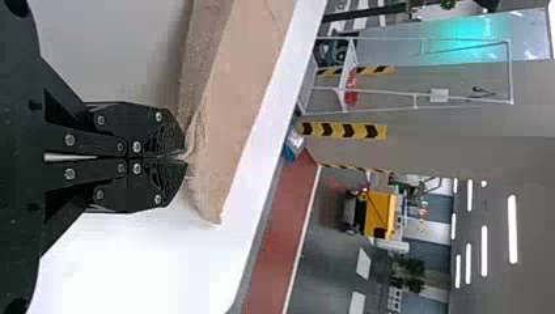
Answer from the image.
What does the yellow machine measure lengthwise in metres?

0.69

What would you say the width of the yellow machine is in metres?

0.46

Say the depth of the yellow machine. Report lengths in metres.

4.47

